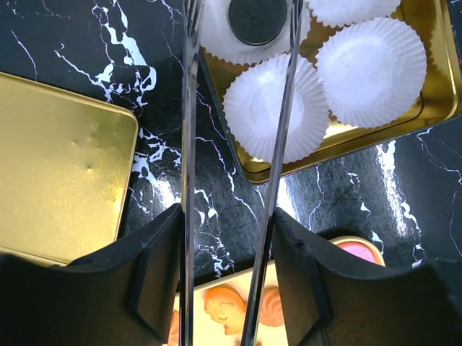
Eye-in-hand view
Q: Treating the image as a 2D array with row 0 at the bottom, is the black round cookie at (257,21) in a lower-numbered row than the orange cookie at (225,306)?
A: no
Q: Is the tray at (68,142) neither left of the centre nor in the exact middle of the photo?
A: no
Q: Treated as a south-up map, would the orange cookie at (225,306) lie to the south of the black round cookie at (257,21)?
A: no
